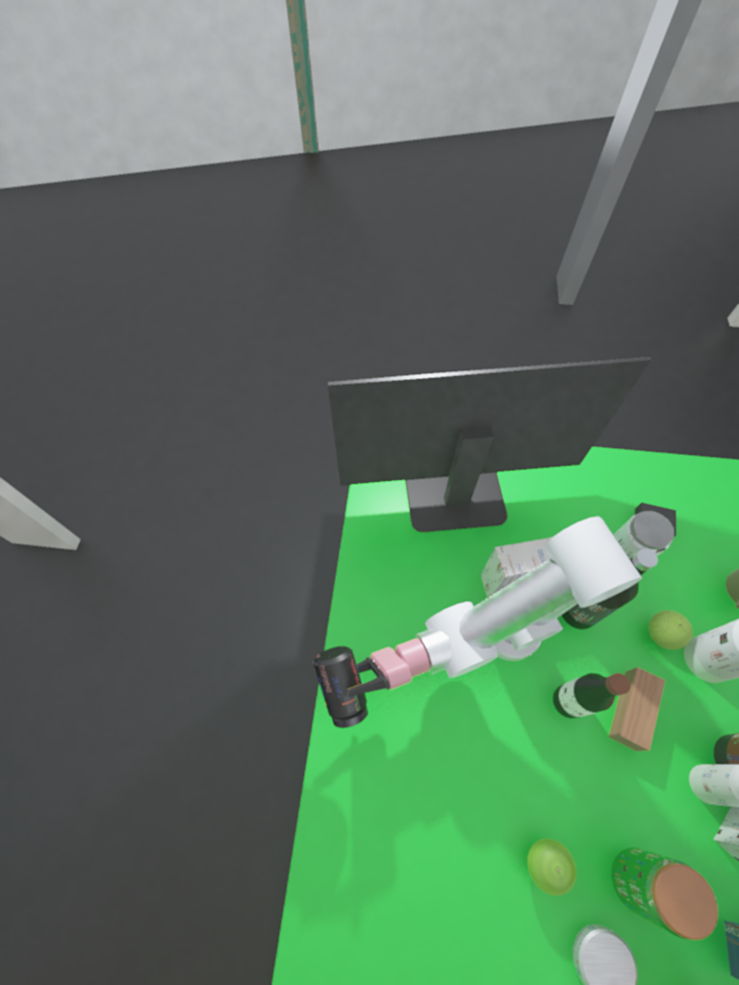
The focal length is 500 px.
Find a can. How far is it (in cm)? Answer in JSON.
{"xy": [603, 957], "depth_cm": 75.4}
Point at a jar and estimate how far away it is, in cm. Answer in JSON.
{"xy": [336, 685], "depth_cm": 78.6}
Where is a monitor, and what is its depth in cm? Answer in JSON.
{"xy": [464, 429], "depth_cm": 92.1}
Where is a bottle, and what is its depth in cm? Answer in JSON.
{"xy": [589, 694], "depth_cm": 81.4}
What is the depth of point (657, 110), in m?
3.17
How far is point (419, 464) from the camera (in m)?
1.02
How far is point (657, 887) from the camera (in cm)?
70.4
